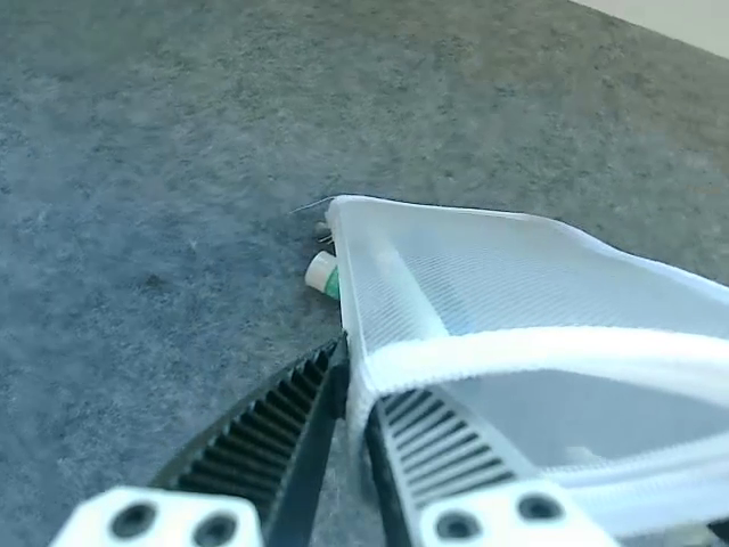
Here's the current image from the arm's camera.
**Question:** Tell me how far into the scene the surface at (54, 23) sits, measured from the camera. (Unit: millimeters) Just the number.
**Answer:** 372

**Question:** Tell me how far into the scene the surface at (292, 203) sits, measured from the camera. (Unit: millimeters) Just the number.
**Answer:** 314

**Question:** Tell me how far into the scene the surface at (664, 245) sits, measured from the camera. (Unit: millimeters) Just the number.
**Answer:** 325

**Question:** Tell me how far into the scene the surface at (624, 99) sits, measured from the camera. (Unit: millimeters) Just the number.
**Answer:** 390

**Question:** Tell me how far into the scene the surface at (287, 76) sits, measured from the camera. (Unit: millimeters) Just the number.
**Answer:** 368

